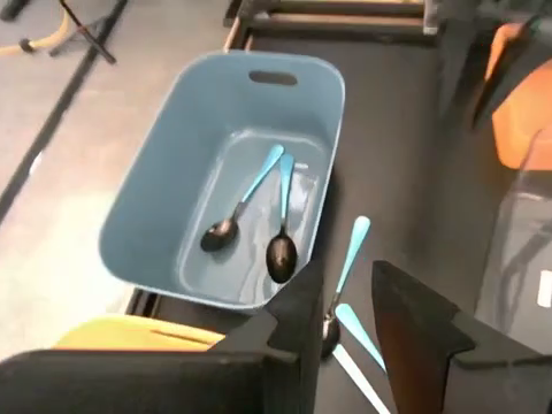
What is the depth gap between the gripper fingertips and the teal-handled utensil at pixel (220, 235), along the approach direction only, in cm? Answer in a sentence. Moving straight along its axis, the tool tip reaches the level of the teal-handled utensil at pixel (220, 235) after 29.9 cm.
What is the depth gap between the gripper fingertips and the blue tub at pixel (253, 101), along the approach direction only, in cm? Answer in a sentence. Moving straight along its axis, the tool tip reaches the level of the blue tub at pixel (253, 101) after 41.3 cm.
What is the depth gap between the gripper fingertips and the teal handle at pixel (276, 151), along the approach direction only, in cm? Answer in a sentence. Moving straight along its axis, the tool tip reaches the level of the teal handle at pixel (276, 151) after 39.9 cm.
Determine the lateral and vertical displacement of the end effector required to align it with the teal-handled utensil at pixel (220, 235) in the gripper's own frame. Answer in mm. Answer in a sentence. Aligning the claw with the teal-handled utensil at pixel (220, 235) in the end effector's frame takes 117 mm left and 118 mm down.
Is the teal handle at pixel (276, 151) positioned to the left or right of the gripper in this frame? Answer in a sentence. To center on the teal handle at pixel (276, 151), the arm must translate left.
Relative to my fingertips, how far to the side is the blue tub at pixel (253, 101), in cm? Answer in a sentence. The left-right offset of the blue tub at pixel (253, 101) with respect to the end effector is 8.8 cm left.
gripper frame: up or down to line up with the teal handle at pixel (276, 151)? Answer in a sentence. In the end effector's frame, pointing straight at the teal handle at pixel (276, 151) requires the gripper to move down.
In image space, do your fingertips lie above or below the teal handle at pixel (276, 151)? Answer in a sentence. The fingertips appear below the teal handle at pixel (276, 151) in the image.
